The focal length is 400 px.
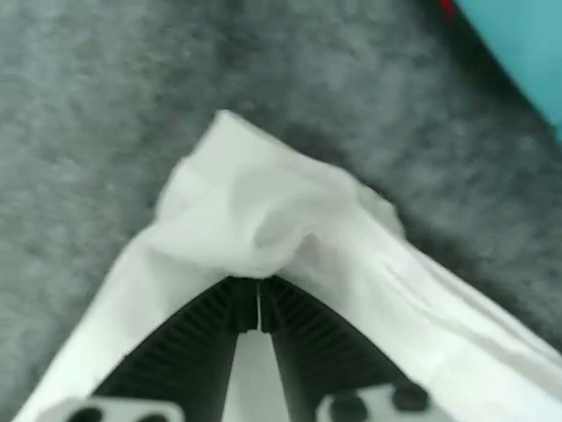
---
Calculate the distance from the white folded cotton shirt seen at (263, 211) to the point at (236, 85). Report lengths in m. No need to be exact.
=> They're about 0.05 meters apart.
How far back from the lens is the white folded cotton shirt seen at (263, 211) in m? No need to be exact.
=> About 0.11 meters.
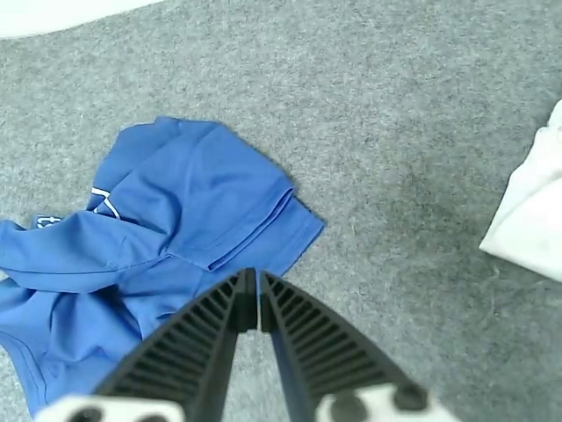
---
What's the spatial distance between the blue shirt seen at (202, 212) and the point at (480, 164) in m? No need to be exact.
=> It's about 0.24 meters.
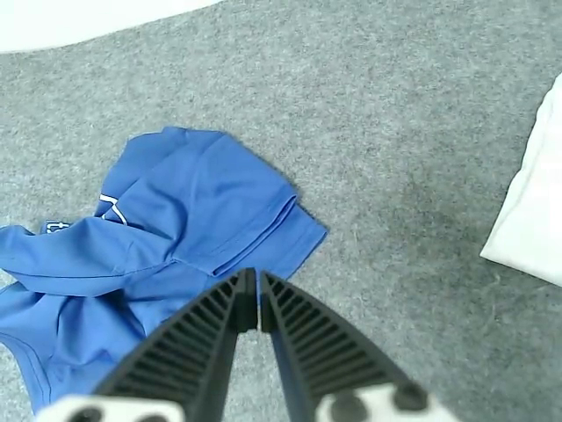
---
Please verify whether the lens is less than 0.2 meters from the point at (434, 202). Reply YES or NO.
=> NO.
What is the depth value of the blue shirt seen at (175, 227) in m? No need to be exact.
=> Its depth is about 0.35 meters.
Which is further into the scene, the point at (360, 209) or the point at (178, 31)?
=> The point at (178, 31), it's more distant.
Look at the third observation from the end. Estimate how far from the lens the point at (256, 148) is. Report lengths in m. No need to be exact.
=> Looks like 0.12 meters.
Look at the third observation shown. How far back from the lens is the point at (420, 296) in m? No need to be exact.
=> Roughly 0.31 meters.
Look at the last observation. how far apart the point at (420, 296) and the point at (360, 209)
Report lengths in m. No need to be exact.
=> Around 0.08 meters.
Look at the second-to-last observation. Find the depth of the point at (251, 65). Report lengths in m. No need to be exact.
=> I'd estimate 0.40 meters.
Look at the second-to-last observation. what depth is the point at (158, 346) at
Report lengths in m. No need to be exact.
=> I'd estimate 0.09 meters.
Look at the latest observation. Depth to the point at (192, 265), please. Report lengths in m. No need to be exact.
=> 0.34 meters from the camera.
